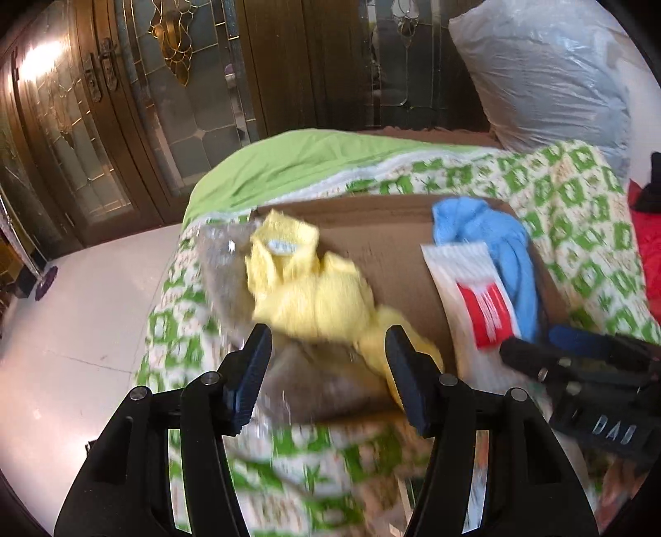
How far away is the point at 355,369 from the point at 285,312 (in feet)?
0.21

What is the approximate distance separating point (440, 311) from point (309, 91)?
2.886ft

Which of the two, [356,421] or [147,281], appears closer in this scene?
[356,421]

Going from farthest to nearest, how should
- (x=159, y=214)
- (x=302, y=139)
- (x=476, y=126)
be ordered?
(x=159, y=214)
(x=476, y=126)
(x=302, y=139)

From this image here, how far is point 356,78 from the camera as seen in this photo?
2.377 feet

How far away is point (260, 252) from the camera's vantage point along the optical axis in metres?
0.19

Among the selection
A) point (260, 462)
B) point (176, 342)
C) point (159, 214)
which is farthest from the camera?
point (159, 214)

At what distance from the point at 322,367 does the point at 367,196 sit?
0.17m

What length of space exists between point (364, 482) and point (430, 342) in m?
0.13

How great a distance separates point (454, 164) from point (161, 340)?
408mm

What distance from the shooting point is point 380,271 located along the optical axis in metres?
0.24

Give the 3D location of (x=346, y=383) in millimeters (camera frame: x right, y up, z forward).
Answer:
(13, -78, 163)

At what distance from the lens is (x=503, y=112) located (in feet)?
1.20

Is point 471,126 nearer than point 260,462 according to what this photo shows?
No

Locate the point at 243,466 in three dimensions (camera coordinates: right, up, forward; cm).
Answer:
(-6.0, -14.0, 13.4)

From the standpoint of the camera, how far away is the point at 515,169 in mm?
250

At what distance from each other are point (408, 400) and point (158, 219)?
139.5cm

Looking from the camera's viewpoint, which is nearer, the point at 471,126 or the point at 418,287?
the point at 418,287

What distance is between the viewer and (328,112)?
82.0cm

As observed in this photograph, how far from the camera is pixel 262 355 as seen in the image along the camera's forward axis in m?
0.10

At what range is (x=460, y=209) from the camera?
0.23m

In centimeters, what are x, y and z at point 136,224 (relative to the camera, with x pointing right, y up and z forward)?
(-103.1, 25.0, 108.1)

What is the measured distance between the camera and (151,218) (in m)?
1.08
